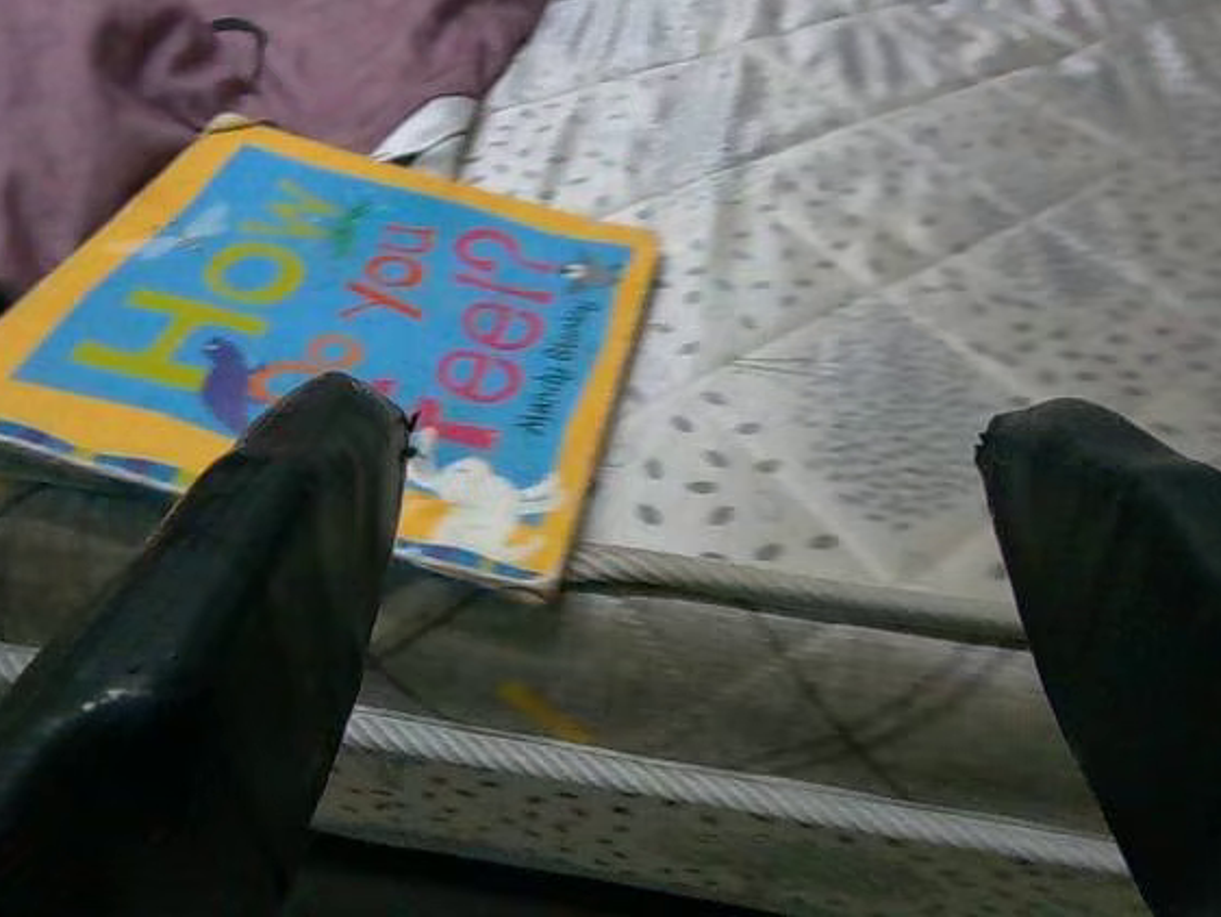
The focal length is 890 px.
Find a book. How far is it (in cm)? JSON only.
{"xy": [279, 259], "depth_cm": 31.5}
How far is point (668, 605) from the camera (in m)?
0.26
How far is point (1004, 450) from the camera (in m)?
0.10
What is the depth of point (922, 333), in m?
0.34
